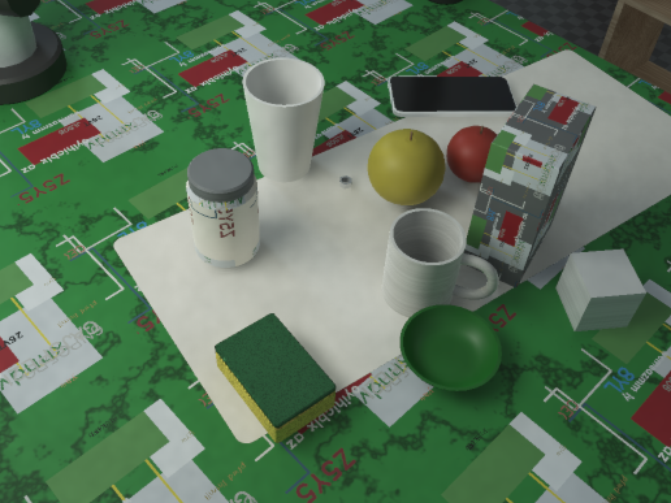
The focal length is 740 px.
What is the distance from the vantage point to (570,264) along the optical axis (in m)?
0.683

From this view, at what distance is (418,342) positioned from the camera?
66.2 centimetres

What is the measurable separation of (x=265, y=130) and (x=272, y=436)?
12.00 inches

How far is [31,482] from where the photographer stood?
571 millimetres

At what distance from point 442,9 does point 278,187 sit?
0.433m

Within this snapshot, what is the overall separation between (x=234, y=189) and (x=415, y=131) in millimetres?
214

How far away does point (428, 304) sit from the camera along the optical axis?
671 mm

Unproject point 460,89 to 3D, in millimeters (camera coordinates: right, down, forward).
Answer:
(156, -202, 910)

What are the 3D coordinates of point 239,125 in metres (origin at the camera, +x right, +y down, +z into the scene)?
(-0.111, -0.147, 0.858)

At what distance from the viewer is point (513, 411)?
0.629m

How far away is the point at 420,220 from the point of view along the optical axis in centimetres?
68.0

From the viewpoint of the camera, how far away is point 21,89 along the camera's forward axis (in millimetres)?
851

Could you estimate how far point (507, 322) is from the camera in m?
0.689

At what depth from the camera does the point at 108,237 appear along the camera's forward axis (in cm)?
73.6

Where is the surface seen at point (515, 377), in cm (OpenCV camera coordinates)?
(15.8, 11.1, 65.1)

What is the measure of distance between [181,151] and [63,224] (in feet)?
0.507

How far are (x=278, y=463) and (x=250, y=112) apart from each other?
34.4cm

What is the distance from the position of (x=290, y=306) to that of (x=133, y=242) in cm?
17.5
